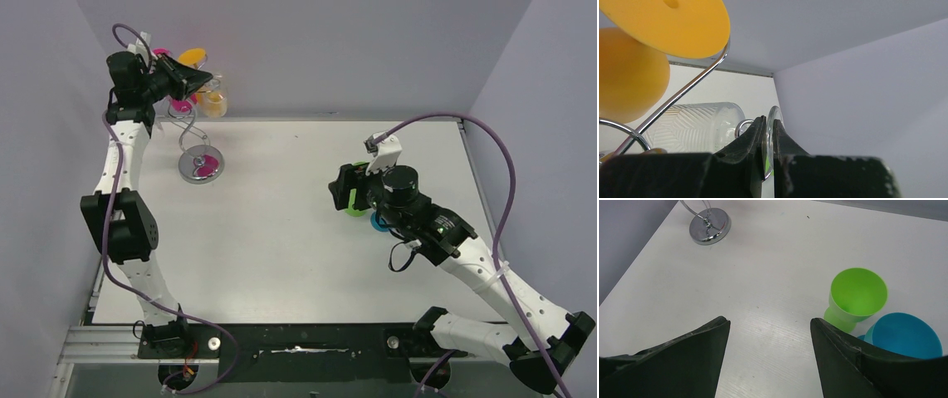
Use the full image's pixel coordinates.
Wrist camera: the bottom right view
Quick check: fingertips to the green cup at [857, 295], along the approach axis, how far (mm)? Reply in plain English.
The axial distance from the jaws to the green cup at [857, 295] is 130 mm.

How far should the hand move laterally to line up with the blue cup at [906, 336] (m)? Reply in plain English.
I need to move sideways to line up with the blue cup at [906, 336], and the move is 0.219 m to the right.

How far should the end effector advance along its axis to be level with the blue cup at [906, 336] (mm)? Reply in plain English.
Moving straight along its axis, the tool tip reaches the level of the blue cup at [906, 336] after 52 mm.

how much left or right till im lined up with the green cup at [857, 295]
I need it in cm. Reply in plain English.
The left/right gap between the gripper fingers and the green cup at [857, 295] measures 15.9 cm to the right.

